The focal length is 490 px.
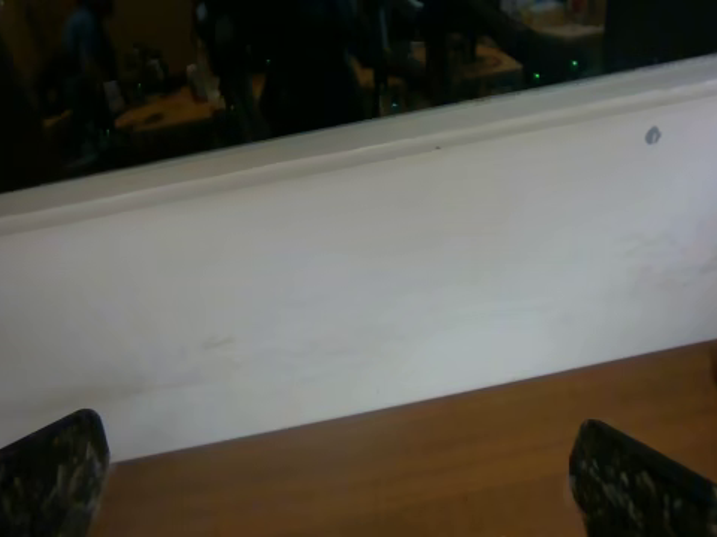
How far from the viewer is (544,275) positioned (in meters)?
0.609

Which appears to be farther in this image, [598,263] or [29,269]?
[598,263]

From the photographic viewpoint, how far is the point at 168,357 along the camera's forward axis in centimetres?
58.8

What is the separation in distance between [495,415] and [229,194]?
1.470 feet

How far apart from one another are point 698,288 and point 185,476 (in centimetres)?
73.4

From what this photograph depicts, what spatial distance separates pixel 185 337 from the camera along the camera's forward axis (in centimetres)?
57.8

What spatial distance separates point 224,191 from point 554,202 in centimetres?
36.7

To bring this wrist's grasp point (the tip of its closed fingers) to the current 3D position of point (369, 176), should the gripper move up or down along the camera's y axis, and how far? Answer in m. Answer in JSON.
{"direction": "up", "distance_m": 0.130}

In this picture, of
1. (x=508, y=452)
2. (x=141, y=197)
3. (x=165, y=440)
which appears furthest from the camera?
(x=165, y=440)

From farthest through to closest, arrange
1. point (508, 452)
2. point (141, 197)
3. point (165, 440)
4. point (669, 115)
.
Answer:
1. point (165, 440)
2. point (508, 452)
3. point (669, 115)
4. point (141, 197)

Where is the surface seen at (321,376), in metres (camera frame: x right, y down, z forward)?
(-0.049, 0.143, 0.642)

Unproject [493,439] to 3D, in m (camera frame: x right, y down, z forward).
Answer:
(0.173, 0.220, 0.623)

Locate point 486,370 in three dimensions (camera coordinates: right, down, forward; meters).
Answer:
(0.178, 0.143, 0.681)

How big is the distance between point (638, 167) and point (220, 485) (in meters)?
0.636

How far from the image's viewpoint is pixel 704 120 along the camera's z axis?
0.532 meters

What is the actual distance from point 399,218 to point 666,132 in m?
0.307

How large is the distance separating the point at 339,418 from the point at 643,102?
536 mm

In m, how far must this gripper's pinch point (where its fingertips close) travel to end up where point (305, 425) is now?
0.621

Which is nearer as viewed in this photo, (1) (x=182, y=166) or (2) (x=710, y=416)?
(1) (x=182, y=166)

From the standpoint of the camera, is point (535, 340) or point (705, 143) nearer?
point (705, 143)

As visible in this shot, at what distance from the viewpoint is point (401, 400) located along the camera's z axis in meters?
0.686

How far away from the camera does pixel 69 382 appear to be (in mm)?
586

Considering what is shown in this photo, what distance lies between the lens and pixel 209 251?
0.525 m

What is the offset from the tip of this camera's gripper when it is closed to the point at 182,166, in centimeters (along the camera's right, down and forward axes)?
(-18.2, -14.1, 40.8)

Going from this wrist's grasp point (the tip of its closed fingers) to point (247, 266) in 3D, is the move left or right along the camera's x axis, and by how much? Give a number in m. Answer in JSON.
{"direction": "left", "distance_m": 0.122}

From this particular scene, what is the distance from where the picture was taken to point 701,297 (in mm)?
670

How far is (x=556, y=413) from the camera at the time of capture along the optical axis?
64.4 centimetres
